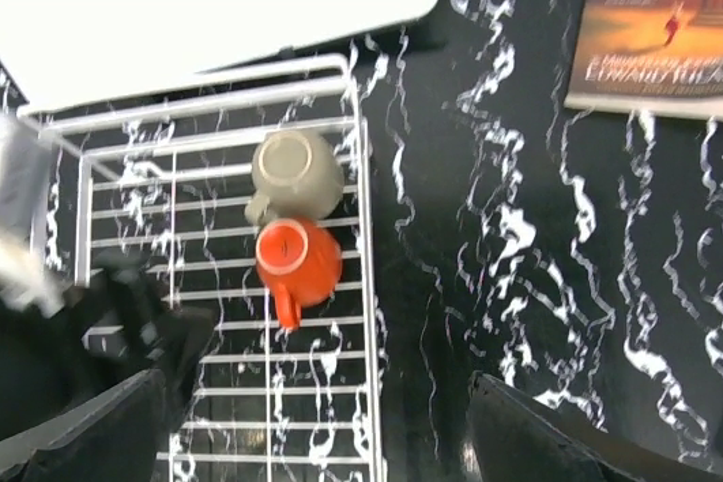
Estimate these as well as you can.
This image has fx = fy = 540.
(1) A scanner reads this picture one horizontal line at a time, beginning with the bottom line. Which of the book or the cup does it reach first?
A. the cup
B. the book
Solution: A.
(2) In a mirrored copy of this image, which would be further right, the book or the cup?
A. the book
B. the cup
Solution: B.
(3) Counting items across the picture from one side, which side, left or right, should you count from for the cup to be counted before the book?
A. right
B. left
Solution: B.
